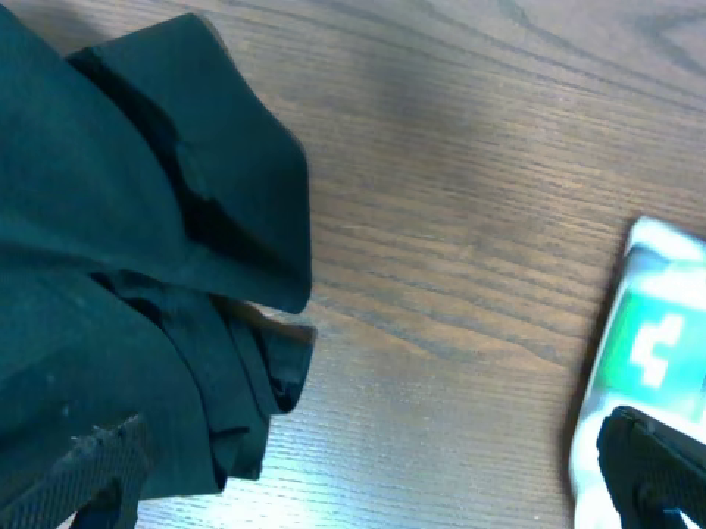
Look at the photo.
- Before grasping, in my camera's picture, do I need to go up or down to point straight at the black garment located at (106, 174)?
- Up
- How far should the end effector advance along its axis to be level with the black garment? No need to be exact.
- Approx. 150 mm
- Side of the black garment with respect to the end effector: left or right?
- Left
